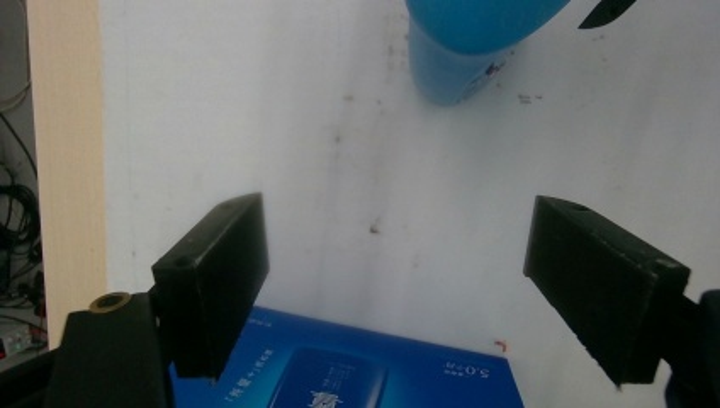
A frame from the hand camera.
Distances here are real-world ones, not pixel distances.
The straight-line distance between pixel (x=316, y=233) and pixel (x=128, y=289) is 20 cm.
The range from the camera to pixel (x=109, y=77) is 31 cm.
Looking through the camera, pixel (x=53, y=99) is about 34 cm away.
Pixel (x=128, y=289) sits 34 cm from the camera.
